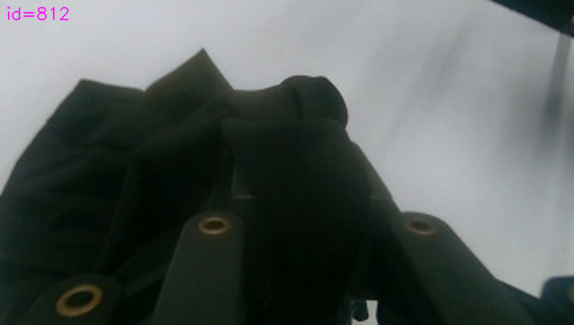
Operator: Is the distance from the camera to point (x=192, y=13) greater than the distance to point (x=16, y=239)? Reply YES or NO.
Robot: YES
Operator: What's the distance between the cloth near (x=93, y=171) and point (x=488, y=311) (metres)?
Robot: 0.183 m
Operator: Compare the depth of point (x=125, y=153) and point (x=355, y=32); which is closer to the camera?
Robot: point (x=125, y=153)
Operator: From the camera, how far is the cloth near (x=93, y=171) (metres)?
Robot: 0.187 m
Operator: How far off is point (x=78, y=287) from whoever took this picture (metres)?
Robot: 0.059 m
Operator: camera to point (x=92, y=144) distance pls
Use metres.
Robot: 0.195 m
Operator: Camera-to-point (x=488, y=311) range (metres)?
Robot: 0.055 m
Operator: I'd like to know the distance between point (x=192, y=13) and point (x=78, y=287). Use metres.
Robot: 0.304 m
